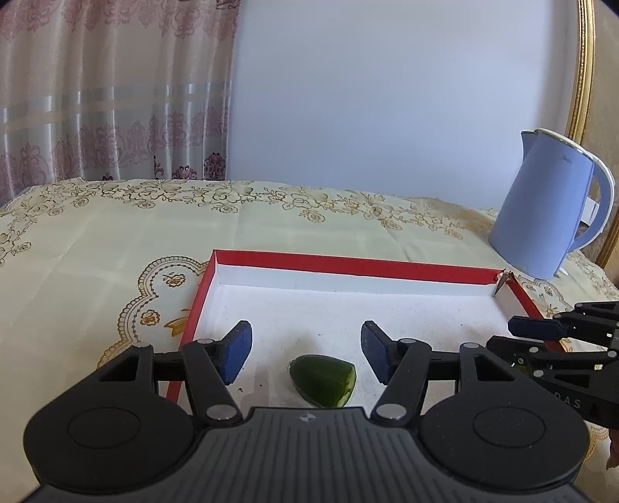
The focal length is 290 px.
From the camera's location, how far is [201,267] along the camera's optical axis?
10.69 inches

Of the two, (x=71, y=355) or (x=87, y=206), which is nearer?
(x=71, y=355)

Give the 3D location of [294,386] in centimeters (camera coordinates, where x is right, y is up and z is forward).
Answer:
(-0.8, -8.0, 16.6)

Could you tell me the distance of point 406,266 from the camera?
26.6 cm

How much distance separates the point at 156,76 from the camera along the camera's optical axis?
689 mm

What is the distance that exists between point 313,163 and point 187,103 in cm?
53.7

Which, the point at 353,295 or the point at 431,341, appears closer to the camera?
the point at 431,341

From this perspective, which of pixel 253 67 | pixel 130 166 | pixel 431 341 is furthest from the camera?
pixel 253 67

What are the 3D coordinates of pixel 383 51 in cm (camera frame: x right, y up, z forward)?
(26.1, 70.7, 78.6)

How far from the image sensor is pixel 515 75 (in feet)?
2.083

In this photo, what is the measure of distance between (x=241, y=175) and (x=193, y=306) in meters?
1.091

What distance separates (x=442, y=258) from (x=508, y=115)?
2.606 ft

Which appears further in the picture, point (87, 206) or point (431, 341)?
point (87, 206)

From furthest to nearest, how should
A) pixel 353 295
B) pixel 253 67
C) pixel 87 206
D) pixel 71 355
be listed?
1. pixel 253 67
2. pixel 87 206
3. pixel 353 295
4. pixel 71 355

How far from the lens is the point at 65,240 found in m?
0.260

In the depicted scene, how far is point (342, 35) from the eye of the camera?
798 mm

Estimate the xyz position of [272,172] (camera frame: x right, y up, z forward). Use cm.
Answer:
(-14.1, 34.4, 114.0)

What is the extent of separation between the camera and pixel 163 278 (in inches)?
9.81

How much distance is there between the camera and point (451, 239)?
1.370 ft

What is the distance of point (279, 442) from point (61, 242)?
0.364m

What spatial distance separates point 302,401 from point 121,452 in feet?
0.469

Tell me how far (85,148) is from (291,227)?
2.295ft

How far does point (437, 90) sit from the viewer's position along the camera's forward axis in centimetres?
79.7
